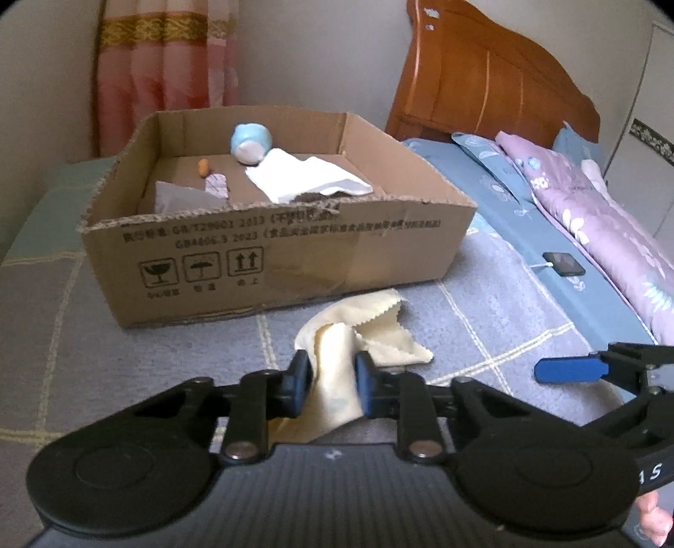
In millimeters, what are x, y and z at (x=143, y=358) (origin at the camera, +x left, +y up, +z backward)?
(112, -44, -157)

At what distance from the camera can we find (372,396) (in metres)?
0.099

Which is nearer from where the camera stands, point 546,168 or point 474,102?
point 546,168

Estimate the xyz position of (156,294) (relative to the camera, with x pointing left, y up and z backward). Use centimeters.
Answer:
(9.9, -0.6, -15.6)

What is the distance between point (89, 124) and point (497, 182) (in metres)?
1.144

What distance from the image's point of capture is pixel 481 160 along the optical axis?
951 millimetres

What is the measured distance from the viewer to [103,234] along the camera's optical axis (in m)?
0.118

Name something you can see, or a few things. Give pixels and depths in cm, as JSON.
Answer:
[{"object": "wooden headboard", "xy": [485, 80], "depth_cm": 96.3}, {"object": "purple floral quilt", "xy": [590, 198], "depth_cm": 79.8}, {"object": "pink curtain", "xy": [164, 76], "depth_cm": 45.7}, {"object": "grey cloth", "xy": [181, 198], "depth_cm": 21.6}, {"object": "white cloth", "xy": [303, 175], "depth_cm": 28.1}, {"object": "open cardboard box", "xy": [270, 253], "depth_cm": 16.9}]

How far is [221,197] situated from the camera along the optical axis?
0.812ft

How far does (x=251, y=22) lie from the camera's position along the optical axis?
2.340 feet

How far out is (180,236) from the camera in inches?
5.46

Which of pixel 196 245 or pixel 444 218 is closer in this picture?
pixel 196 245

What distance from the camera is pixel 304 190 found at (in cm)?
26.4

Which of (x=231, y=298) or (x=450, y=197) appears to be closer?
(x=231, y=298)

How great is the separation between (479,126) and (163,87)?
115.2 centimetres

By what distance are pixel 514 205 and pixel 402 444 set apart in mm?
940

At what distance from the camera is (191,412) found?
72 mm

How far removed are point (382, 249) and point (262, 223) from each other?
8.4 centimetres
